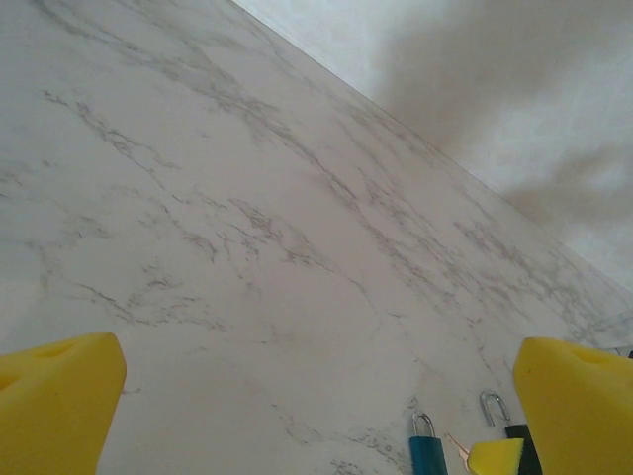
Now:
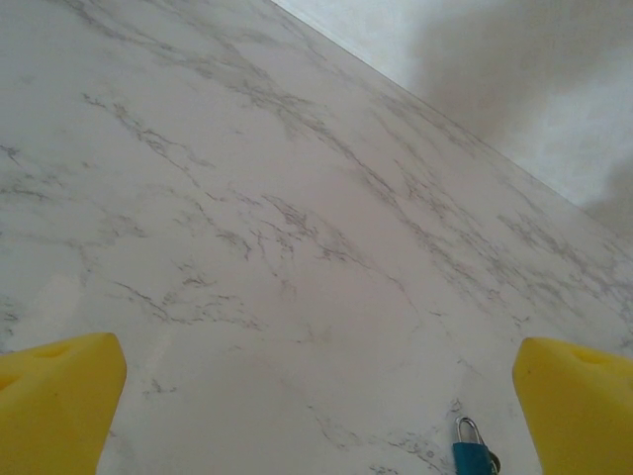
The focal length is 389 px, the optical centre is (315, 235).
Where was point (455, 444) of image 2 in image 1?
[411, 439]
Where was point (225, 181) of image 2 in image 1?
[191, 184]
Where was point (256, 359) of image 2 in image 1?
[221, 360]
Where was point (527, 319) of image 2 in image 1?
[479, 320]
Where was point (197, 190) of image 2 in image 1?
[163, 192]
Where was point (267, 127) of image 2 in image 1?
[234, 131]
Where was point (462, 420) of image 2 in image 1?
[418, 415]
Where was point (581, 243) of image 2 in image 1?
[528, 250]
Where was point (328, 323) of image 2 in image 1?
[292, 324]
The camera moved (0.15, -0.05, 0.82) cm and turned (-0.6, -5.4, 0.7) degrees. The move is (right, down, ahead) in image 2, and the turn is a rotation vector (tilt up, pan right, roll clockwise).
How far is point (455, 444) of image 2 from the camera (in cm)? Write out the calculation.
In image 1: (411, 439)
Lens distortion: small
Without the rotation = (411, 439) rotated by (0.6, 5.4, -0.7) degrees = (453, 438)
Disparity in y = 438 - 444 = -6 px, too small to triangulate
Depth by eye ≈ 24.5 cm
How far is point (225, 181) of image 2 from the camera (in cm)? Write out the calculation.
In image 1: (191, 184)
Lens distortion: small
Without the rotation = (191, 184) rotated by (0.6, 5.4, -0.7) degrees = (230, 182)
Disparity in x = 230 - 225 = 5 px, too small to triangulate
Depth by eye ≈ 28.3 cm
